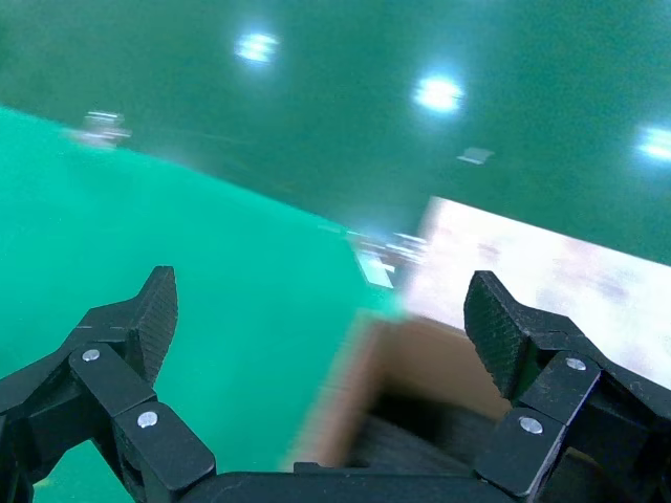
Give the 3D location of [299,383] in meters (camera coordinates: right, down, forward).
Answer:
(-0.042, 0.151, 0.520)

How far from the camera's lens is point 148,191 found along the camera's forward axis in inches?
25.83

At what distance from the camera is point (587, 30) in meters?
0.649

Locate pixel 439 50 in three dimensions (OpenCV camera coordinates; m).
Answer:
(0.152, -0.296, 0.691)

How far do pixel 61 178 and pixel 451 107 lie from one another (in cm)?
60.3

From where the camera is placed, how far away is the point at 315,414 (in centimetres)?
50.3

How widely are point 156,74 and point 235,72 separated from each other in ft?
0.486

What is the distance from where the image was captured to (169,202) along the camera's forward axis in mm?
643

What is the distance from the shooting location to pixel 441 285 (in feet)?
1.796

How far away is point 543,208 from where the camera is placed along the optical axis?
22.86 inches

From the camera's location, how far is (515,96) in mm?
635

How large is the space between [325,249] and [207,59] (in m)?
0.427

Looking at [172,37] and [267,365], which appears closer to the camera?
[267,365]

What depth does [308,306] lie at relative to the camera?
555 mm

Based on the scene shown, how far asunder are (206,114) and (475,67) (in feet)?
1.336

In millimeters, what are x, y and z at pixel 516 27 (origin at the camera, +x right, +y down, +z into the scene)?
(254, -316, 670)

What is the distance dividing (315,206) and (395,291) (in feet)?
0.534

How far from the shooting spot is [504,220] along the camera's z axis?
57.4 cm

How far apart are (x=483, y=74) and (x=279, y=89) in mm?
299

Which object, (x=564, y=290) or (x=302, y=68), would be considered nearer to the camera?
(x=564, y=290)
